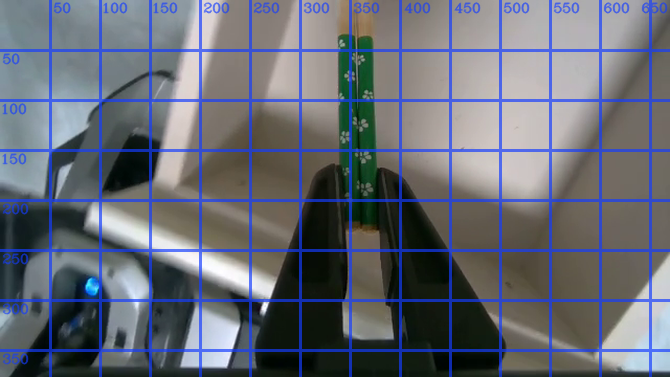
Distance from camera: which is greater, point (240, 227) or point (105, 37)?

Point (105, 37)

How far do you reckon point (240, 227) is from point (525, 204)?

11.0 inches

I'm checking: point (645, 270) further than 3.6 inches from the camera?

Yes

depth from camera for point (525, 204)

13.5 inches

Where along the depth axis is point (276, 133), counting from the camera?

14.4 inches

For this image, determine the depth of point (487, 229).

14.2 inches

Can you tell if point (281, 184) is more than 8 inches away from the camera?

Yes

